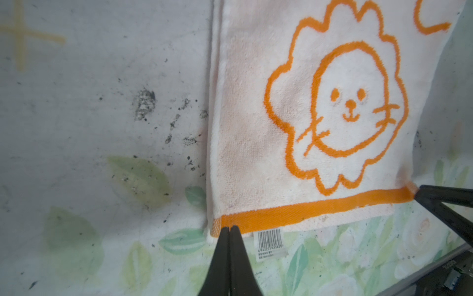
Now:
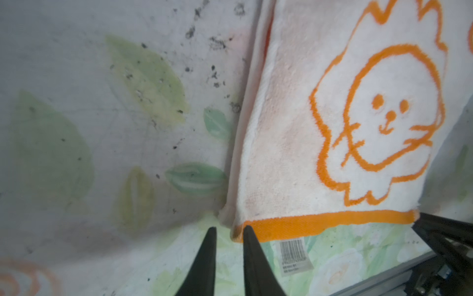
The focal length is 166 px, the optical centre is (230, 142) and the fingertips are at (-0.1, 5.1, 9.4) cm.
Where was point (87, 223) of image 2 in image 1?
[100, 292]
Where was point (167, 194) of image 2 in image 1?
[162, 258]
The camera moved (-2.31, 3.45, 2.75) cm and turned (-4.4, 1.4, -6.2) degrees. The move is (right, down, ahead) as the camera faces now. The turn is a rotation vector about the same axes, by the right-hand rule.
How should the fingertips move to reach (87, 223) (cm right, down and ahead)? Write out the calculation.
In image 1: (100, 292)
Lens distortion: small, but non-square pixels can throw off triangulation
Estimated depth ≈ 8.5 cm
Right of the camera ≈ -7.3 cm
Down from the camera ≈ 3.9 cm
Offset = (right, down, depth) - fingertips = (-7.3, 3.9, 8.5) - (-0.1, 5.1, 9.4) = (-7.2, -1.2, -0.9) cm
Between the fingers? no
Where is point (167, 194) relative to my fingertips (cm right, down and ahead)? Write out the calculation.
In image 1: (162, 258)
Lens distortion: small, but non-square pixels can throw off triangulation
Estimated depth ≈ 9.6 cm
Right of the camera ≈ -3.7 cm
Down from the camera ≈ 2.8 cm
Offset = (right, down, depth) - fingertips = (-3.7, 2.8, 9.6) - (-0.1, 5.1, 9.4) = (-3.6, -2.3, 0.2) cm
Between the fingers? no
